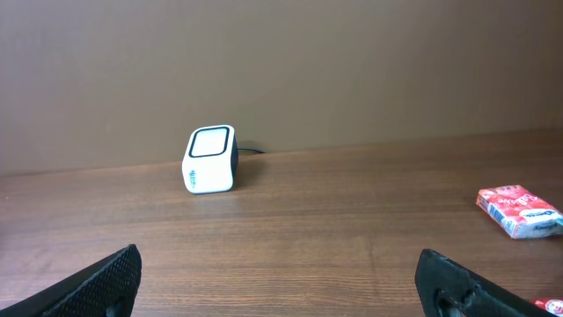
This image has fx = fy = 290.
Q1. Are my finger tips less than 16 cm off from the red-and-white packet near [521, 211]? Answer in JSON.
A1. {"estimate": false}

